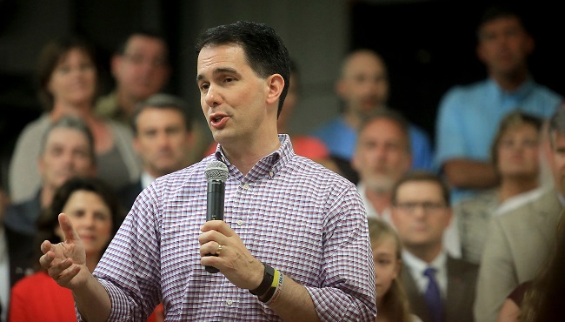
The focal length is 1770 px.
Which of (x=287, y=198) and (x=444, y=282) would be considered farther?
(x=444, y=282)

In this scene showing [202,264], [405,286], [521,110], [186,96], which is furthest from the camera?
[186,96]

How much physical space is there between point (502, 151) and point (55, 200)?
241cm

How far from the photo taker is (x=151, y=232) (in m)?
4.63

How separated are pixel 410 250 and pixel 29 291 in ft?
6.37

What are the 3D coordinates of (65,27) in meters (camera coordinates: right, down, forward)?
(-1.44, -0.89, 11.74)

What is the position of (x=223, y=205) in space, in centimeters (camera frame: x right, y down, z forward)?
(-14, 11, 418)

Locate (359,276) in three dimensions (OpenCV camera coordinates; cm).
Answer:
(19, 29, 444)

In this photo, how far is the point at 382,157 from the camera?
367 inches

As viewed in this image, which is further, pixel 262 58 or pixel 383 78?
pixel 383 78

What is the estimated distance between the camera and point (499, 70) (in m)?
9.73

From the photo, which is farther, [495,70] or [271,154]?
[495,70]

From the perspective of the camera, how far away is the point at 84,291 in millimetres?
4250

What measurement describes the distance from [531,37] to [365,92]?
3.26ft

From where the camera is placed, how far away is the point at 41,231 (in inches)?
316

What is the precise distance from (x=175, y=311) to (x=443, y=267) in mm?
3813

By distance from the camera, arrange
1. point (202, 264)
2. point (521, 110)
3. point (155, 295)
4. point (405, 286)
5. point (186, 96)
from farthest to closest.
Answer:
point (186, 96) > point (521, 110) > point (405, 286) > point (155, 295) > point (202, 264)

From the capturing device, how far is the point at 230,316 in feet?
14.4

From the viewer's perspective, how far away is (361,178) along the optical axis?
9336mm

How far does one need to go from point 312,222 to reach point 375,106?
549 cm

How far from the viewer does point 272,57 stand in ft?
15.5

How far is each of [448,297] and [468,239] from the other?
0.71 metres

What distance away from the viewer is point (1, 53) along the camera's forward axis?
38.5ft
